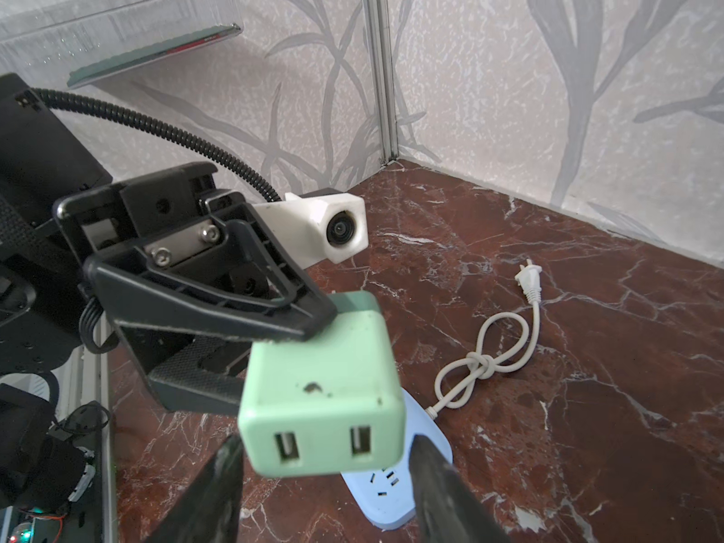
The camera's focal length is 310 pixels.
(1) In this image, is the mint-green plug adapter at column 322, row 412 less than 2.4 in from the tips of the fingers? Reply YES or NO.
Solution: YES
